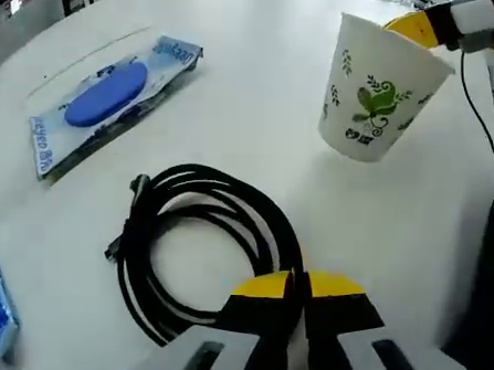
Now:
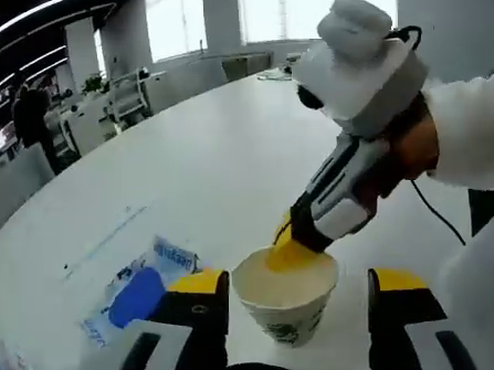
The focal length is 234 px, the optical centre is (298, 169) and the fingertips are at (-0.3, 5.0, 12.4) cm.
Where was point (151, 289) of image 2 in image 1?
[130, 81]
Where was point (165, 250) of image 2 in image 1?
[166, 46]
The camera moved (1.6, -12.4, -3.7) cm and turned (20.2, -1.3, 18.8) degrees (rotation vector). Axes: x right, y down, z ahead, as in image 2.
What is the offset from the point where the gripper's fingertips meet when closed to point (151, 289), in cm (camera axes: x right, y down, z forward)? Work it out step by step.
Match in image 1: (130, 81)
Lens distortion: too large to triangulate
Depth by eye ≈ 23.6 cm
Right of the camera ≈ -19.6 cm
Down from the camera ≈ 16.2 cm
Offset = (right, down, depth) - fingertips = (-19.6, 16.2, 23.6) - (-0.3, 5.0, 12.4) = (-19.3, 11.2, 11.2) cm
Would closing now pinch that exact spot? no
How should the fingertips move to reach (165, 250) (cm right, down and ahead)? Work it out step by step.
Match in image 1: (166, 46)
Lens distortion: too large to triangulate
Depth by eye ≈ 28.4 cm
Right of the camera ≈ -19.3 cm
Down from the camera ≈ 11.7 cm
Offset = (right, down, depth) - fingertips = (-19.3, 11.7, 28.4) - (-0.3, 5.0, 12.4) = (-19.0, 6.7, 16.0) cm
Would closing now pinch that exact spot? no
